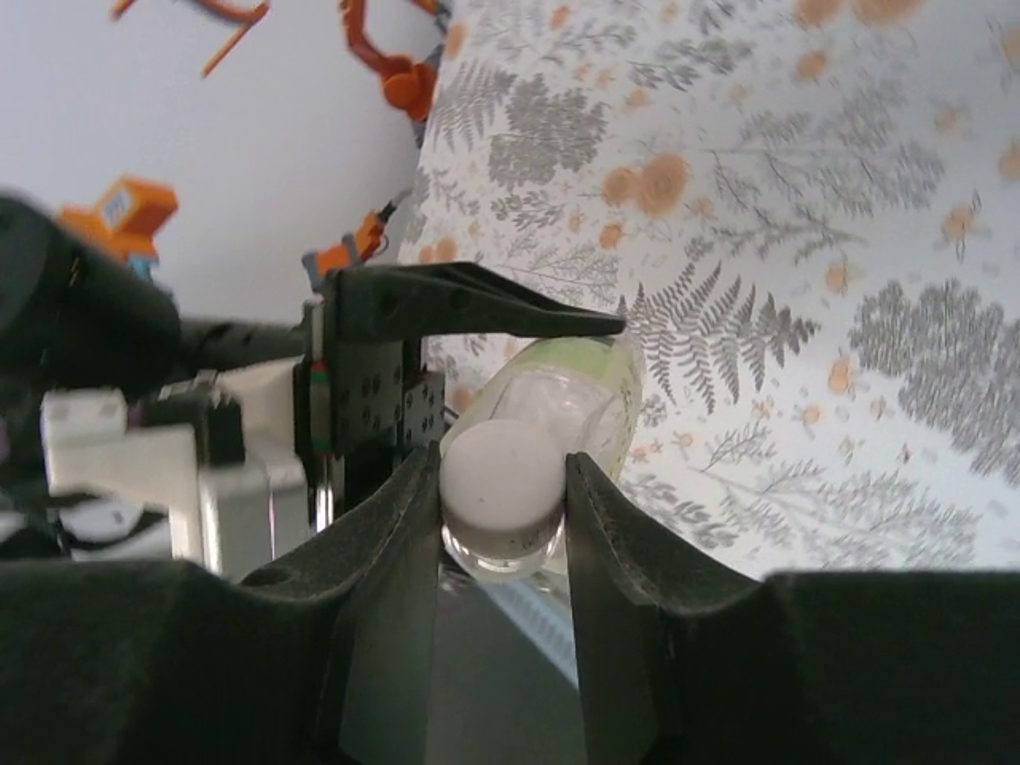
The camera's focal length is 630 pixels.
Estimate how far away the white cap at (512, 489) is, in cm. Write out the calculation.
Physical span: about 2.3 cm
Opposite edges: (440, 489), (564, 489)
Apparent span = 564 - 440 = 124 px
Distance = focal length * physical span / apparent span = 630 * 2.3 / 124 = 11.7 cm
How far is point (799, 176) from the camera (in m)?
0.382
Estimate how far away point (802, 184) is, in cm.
38.0
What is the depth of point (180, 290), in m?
0.687
